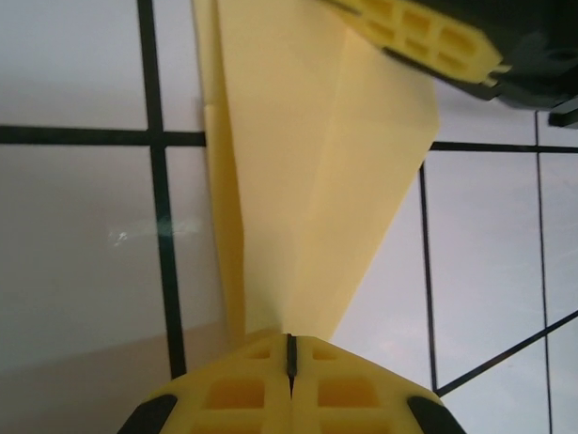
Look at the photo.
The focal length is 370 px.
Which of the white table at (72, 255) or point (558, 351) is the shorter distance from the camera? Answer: The white table at (72, 255)
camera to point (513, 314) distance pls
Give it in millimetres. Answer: 183 mm
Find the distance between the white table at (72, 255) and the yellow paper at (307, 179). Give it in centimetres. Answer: 6.5 cm
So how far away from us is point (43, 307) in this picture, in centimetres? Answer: 7.7 cm
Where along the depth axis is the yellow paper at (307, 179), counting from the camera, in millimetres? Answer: 113 mm
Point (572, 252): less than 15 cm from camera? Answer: No
